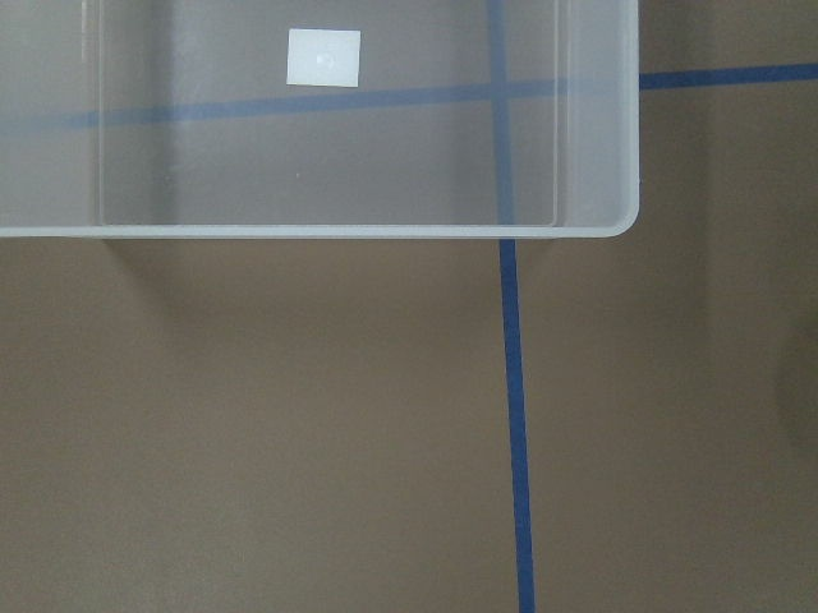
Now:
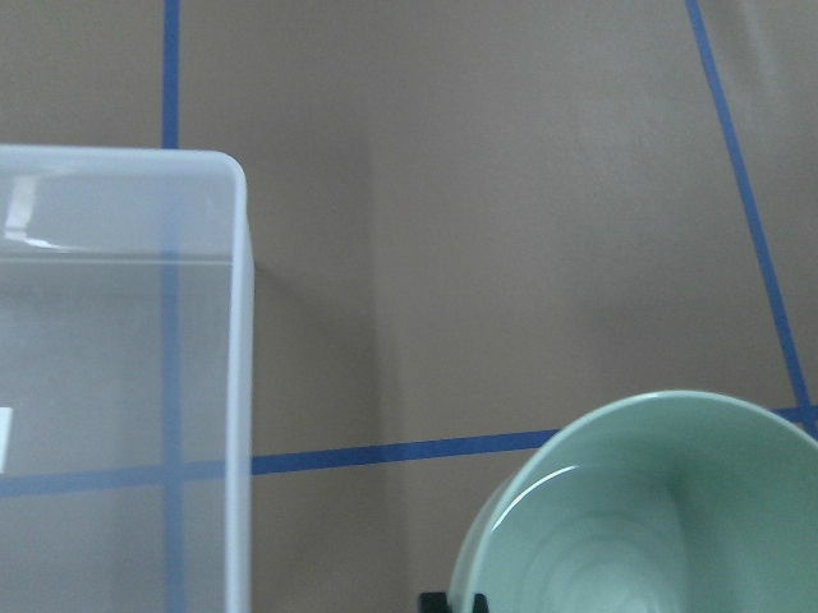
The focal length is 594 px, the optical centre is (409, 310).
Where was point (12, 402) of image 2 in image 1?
[360, 26]
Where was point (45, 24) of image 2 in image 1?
out of view
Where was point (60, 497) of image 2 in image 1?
[407, 109]
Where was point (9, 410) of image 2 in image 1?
[358, 33]
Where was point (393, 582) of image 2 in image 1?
[696, 191]
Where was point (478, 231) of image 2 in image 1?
out of view
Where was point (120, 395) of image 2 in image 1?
[450, 19]
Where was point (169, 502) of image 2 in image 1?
[498, 115]
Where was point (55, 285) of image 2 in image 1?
out of view
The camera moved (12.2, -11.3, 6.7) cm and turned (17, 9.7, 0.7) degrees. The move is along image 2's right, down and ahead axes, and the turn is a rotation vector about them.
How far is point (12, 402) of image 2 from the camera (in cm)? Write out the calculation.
Same point in image 1: (360, 26)
Lens distortion: small
Corrected for the turn = (360, 26) rotated by (-17, -9.7, -0.7) degrees = (262, 217)
Disparity in x = 262 - 12 = 250 px
Pixels from centre = 262 - 409 = -147 px
Depth = (focal length * move right - pixels from centre * move ahead) / disparity = (594 * 12.2 - (-147) * 6.7) / 250 = (7246.8 - (-984.9)) / 250 = 8231.7 / 250 = 32.9 cm
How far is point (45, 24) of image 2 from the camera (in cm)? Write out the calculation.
Same point in image 1: out of view, so can't triangulate
Depth by eye ~ 39.5 cm
